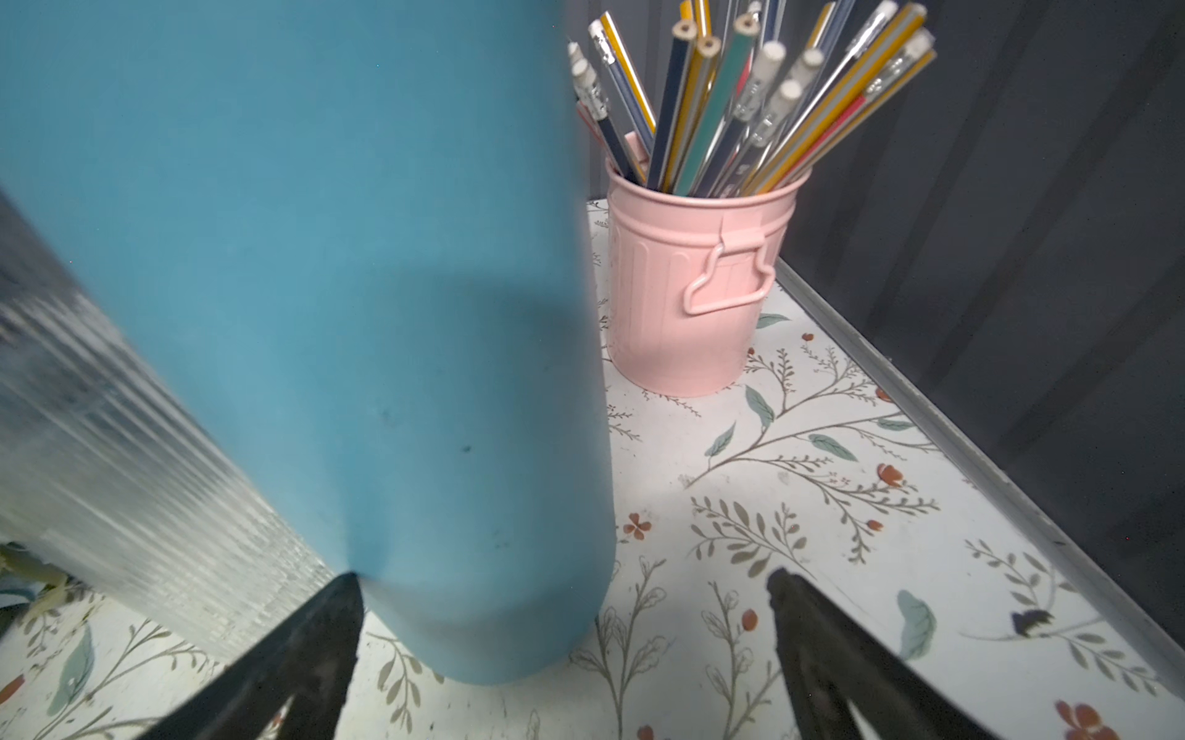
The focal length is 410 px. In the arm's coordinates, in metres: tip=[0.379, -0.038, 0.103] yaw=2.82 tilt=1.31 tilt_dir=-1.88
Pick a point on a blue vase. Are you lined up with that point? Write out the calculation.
Blue vase: pixel (333, 307)
Going straight down, the gripper lands at: (585, 700)
Gap right in the picture ≈ -0.027 m
Gap up in the picture ≈ 0.005 m
Picture right, in the arm's axes = (cos(yaw), sin(yaw)) = (cos(2.82), sin(2.82)) = (-0.949, 0.316)
Picture up, in the arm's axes = (-sin(yaw), cos(yaw)) = (-0.316, -0.949)
Move = gap right × picture right + gap up × picture up = -0.027 × (-0.949, 0.316) + 0.005 × (-0.316, -0.949) = (0.024, -0.013) m
Goal = tip + move = (0.379, -0.038) + (0.024, -0.013) = (0.403, -0.051) m
Length of the move = √(0.024² + (-0.013)²) = 0.027 m
Lined up (within 0.02 m)? 0.027 ≥ 0.02, so no
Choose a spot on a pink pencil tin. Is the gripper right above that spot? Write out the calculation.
Pink pencil tin: pixel (695, 282)
Going straight down, the gripper lands at: (585, 700)
Gap right in the picture ≈ 0.053 m
Gap up in the picture ≈ 0.127 m
Picture right, in the arm's axes = (cos(yaw), sin(yaw)) = (cos(2.82), sin(2.82)) = (-0.949, 0.316)
Picture up, in the arm's axes = (-sin(yaw), cos(yaw)) = (-0.316, -0.949)
Move = gap right × picture right + gap up × picture up = 0.053 × (-0.949, 0.316) + 0.127 × (-0.316, -0.949) = (-0.090, -0.104) m
Goal = tip + move = (0.379, -0.038) + (-0.090, -0.104) = (0.289, -0.142) m
Length of the move = √((-0.090)² + (-0.104)²) = 0.138 m
Lined up (within 0.02 m)? 0.138 ≥ 0.02, so no
